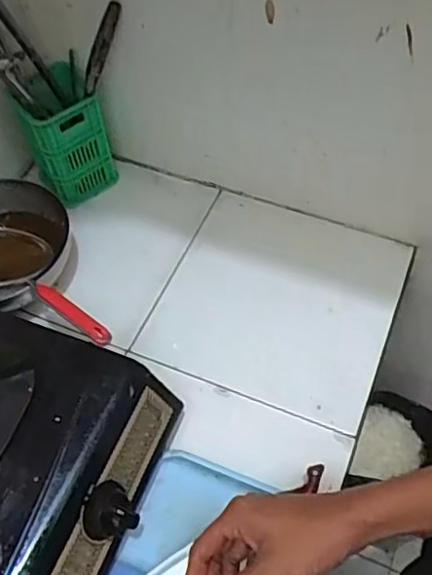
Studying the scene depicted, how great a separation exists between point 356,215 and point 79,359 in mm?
427

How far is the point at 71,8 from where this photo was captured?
721 mm

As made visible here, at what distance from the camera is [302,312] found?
773 millimetres

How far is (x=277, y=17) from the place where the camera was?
627 millimetres

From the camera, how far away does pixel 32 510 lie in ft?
1.801

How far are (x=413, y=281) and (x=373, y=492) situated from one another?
1.679ft

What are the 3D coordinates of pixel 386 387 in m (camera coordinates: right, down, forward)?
(0.317, 0.186, 1.106)

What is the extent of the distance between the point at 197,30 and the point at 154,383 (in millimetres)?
406

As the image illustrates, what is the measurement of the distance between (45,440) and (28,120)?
410mm

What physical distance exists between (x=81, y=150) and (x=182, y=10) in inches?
9.44

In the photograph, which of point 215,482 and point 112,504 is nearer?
point 112,504

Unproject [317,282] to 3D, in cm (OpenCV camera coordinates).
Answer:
(13.5, -0.7, 79.3)

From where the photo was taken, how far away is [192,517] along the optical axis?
64.2cm

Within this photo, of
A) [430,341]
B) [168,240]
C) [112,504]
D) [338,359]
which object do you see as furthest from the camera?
[430,341]

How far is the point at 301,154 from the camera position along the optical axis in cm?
78.7

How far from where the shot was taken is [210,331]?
760 mm

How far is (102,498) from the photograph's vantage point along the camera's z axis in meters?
0.567

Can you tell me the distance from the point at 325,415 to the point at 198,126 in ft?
1.363

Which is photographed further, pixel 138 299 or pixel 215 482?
pixel 138 299

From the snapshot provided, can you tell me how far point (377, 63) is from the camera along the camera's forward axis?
0.635 meters

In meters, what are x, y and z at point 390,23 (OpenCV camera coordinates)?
(0.174, -0.263, 0.583)

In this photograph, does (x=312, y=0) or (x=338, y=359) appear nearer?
(x=312, y=0)

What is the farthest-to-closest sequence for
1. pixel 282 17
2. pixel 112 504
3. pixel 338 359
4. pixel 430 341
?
pixel 430 341
pixel 338 359
pixel 282 17
pixel 112 504
